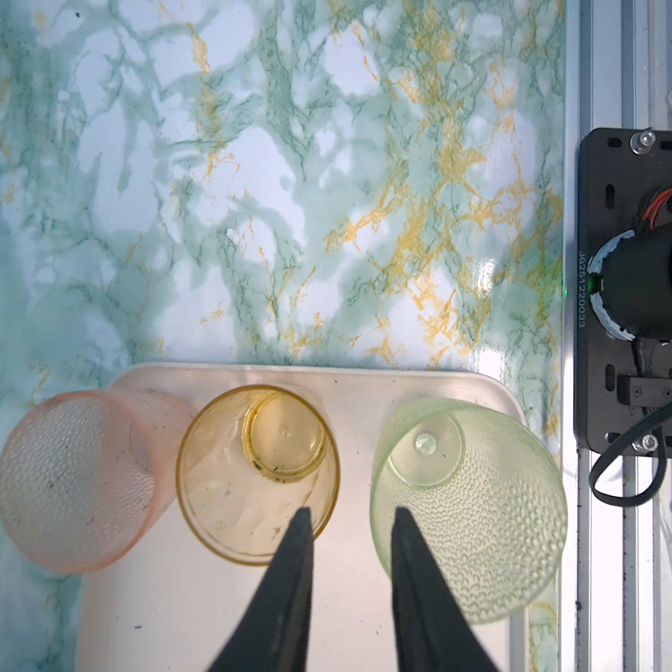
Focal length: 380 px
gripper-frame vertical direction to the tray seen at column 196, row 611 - Down.
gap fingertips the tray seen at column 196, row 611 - 213mm.
